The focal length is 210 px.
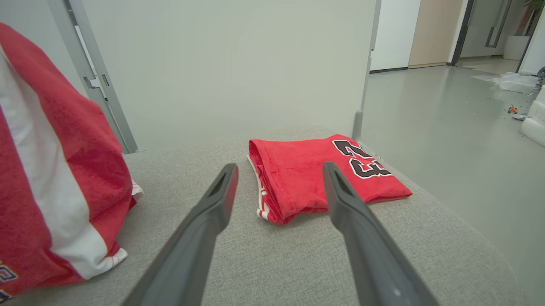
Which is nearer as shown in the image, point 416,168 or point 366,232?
point 366,232

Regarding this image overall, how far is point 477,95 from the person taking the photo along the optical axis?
213.9cm

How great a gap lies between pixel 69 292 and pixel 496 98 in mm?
3174

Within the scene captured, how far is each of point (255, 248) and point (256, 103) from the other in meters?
0.660

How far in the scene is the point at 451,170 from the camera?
3.836ft

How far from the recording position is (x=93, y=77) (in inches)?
24.45

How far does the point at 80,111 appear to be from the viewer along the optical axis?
0.190 metres

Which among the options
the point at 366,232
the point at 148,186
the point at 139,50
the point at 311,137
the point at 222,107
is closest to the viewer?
the point at 366,232

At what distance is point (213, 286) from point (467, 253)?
27.8 centimetres

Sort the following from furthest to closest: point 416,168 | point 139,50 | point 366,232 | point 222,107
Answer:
point 416,168 → point 222,107 → point 139,50 → point 366,232

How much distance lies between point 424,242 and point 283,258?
0.165 meters

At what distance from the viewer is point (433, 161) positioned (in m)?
1.250

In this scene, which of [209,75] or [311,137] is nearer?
[311,137]

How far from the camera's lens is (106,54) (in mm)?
605

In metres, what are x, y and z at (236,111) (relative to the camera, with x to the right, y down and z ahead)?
(-0.135, -0.155, 0.808)

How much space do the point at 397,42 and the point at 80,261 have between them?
13.291ft

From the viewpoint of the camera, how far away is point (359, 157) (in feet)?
1.172

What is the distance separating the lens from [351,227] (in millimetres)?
74

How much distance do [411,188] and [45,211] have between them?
0.437 metres

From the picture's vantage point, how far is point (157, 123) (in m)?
0.737

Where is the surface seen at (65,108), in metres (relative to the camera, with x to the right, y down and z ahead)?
(-0.181, -0.039, 0.178)

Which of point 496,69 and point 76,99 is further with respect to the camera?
point 496,69

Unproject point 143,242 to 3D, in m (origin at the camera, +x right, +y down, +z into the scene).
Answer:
(-0.148, 0.104, 0.240)
